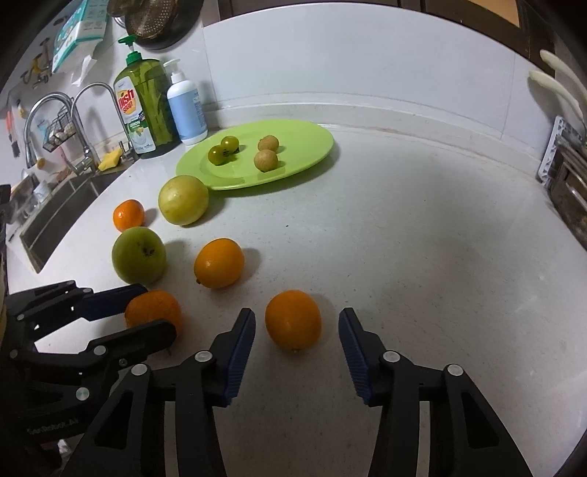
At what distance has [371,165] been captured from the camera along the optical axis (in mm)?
263

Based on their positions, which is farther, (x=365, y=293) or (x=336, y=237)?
(x=336, y=237)

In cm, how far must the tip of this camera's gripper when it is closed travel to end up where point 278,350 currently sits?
2.7

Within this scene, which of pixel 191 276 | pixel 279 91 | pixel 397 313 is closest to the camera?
pixel 397 313

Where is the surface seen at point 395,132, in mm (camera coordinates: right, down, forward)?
(178, -216, 340)

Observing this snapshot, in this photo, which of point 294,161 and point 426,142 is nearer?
point 294,161

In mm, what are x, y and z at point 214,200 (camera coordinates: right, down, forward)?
(-92, -58, 237)

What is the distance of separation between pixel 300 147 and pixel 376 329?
25.2 centimetres

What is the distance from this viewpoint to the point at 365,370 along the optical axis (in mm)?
72

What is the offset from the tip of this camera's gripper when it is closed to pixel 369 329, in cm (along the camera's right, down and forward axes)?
(4.5, 1.3, 0.4)

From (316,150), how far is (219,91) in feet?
0.981

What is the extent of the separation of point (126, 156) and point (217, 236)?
0.445 metres

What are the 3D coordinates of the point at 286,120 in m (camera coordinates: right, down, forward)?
(-0.017, -0.225, 0.342)

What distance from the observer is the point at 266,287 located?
0.526 ft

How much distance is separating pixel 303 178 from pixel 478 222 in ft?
0.680

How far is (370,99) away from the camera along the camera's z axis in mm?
319

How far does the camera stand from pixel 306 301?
0.121 meters

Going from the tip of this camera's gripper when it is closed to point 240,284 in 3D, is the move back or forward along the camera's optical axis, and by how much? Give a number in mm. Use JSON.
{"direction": "forward", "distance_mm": 34}

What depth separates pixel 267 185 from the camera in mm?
245

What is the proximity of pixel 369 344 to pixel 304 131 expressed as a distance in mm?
319

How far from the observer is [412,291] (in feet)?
0.481

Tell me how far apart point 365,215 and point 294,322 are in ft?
0.427

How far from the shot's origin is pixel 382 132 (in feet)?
1.117

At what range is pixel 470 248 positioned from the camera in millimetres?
165

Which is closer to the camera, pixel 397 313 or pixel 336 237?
pixel 397 313

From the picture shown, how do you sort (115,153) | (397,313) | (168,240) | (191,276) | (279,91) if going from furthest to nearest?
(115,153)
(279,91)
(168,240)
(191,276)
(397,313)

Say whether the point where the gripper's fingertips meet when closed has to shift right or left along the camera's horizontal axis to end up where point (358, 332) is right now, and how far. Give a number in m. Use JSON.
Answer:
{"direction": "right", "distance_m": 0.027}
